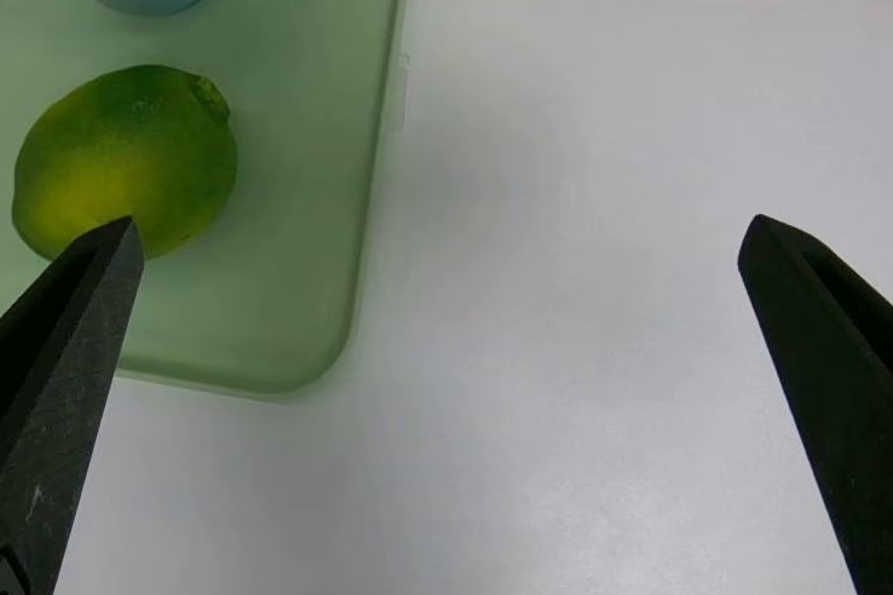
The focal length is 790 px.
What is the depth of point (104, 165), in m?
0.26
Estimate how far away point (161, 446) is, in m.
0.32
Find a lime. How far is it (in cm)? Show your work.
Pixel: (128, 162)
Edges: (16, 161), (237, 161)
Span in pixels = 237 - 16 = 221 px
Actual span: about 7.6 cm
Depth = focal length * actual span / span in pixels = 790 * 7.6 / 221 = 27.2 cm
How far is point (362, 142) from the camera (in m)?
0.31
